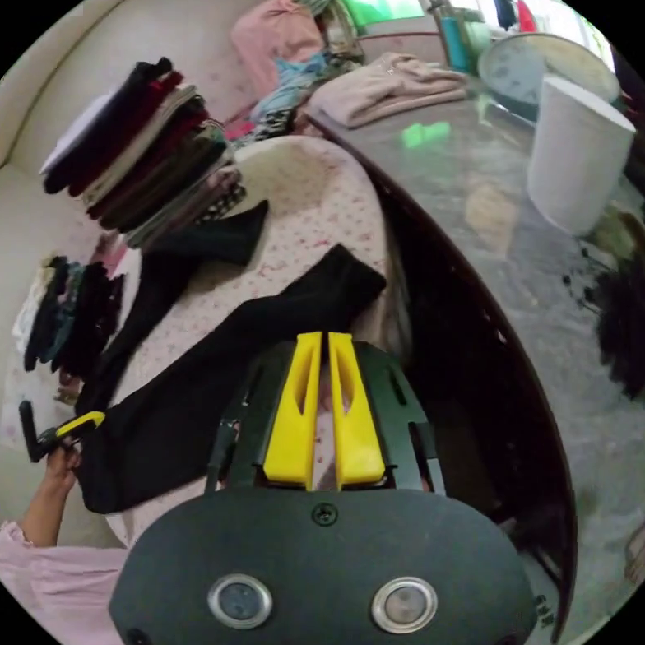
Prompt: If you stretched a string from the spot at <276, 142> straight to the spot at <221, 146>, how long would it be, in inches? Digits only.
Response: 10.2

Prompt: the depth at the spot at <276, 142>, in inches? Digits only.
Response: 23.1

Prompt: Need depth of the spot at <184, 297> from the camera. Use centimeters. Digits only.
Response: 43.5

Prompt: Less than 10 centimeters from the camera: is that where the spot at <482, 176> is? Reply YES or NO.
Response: NO

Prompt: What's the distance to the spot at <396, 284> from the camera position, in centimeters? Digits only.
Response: 28.3

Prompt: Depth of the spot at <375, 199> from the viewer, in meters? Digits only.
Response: 0.325

